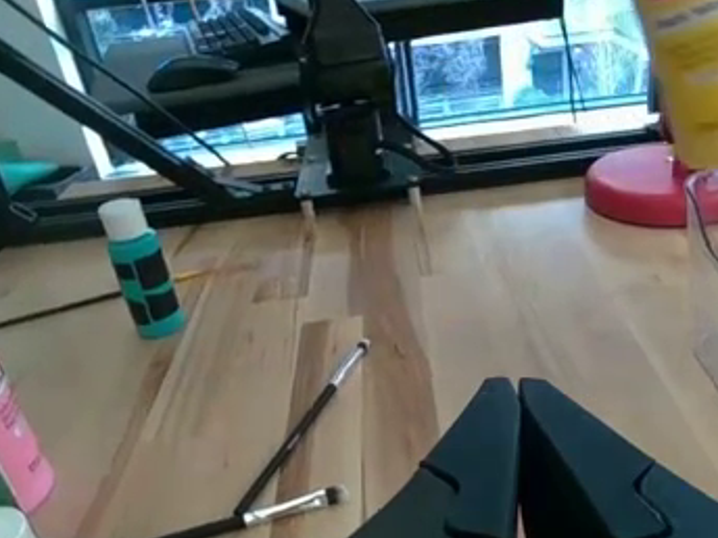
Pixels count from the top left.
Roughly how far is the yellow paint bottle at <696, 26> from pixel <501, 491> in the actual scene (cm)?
About 27.0cm, straight-line.
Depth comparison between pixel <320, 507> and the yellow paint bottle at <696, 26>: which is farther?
Pixel <320, 507> is further away.
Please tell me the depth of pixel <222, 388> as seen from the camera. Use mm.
Roughly 448mm.
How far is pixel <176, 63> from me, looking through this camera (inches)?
Approximately 39.7in.
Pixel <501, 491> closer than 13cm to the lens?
Yes.
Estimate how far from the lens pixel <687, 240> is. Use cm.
Pixel <687, 240> sits about 52.4cm away.
